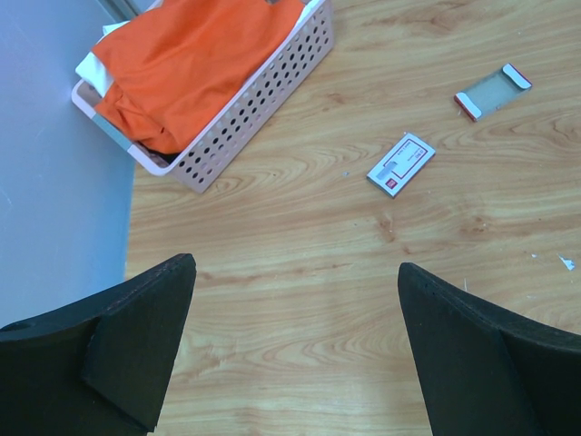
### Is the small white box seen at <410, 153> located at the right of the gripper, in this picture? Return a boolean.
true

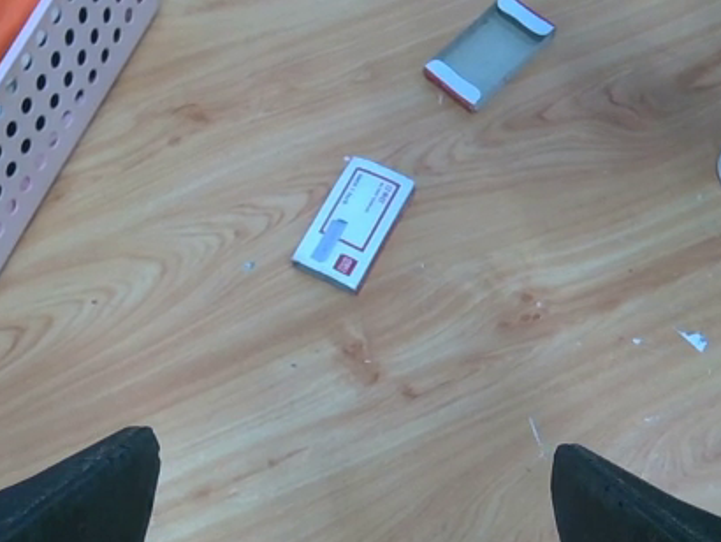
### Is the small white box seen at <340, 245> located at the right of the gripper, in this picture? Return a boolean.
false

